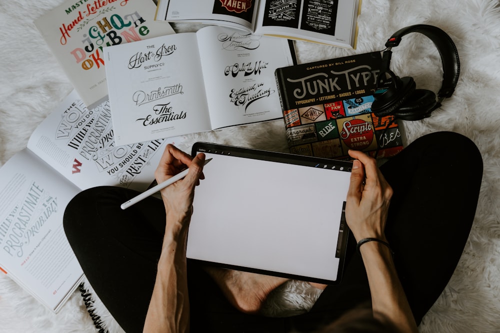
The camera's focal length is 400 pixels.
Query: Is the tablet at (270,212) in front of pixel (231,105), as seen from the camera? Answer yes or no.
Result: Yes
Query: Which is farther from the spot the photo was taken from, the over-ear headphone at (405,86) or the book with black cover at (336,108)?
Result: I think the book with black cover.
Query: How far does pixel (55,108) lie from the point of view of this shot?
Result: 86.8 cm, roughly.
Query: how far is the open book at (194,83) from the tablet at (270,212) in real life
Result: 32.5 cm
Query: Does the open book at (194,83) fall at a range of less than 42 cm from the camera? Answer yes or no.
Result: No
